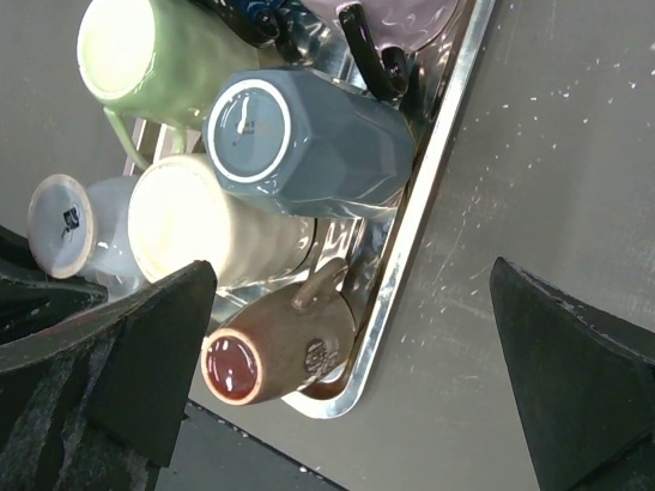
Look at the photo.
Quick one: the brown mug at (293, 335) narrower than 10 centimeters? Reply YES or NO.
=> YES.
can you tell me if the green mug at (157, 56) is down or up from the brown mug at (293, 335) in the picture?
=> up
To get to the brown mug at (293, 335), must the green mug at (157, 56) move right or left in the picture?
=> right
